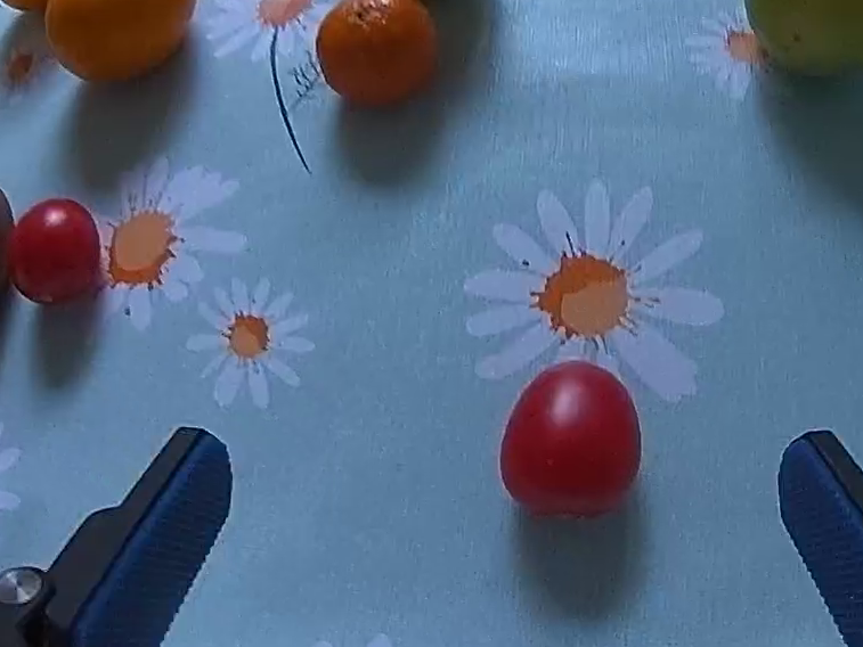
Question: To grab the tomato @ (569, 458) from the side while staying clear of the small orange mandarin @ (373, 47), approach from its right or left side, camera's view?
Answer: right

Question: To give the small orange mandarin @ (373, 47) more sideways clearance from the tomato @ (569, 458), which way should the small orange mandarin @ (373, 47) be slid in the image, right or left?
Answer: left

